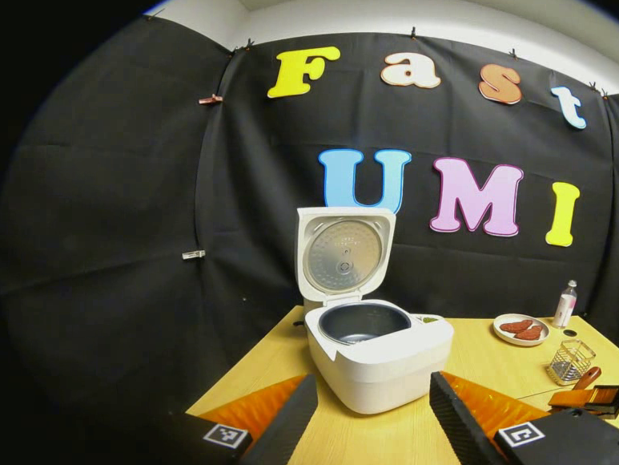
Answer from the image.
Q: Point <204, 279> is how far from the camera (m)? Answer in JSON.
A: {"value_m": 0.993}
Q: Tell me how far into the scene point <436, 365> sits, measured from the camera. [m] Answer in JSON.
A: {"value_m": 0.354}
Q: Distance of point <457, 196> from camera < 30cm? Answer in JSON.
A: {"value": false}
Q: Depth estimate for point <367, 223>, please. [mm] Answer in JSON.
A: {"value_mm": 571}
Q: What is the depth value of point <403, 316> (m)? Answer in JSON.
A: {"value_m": 0.516}
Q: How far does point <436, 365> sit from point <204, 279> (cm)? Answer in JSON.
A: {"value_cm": 92.2}
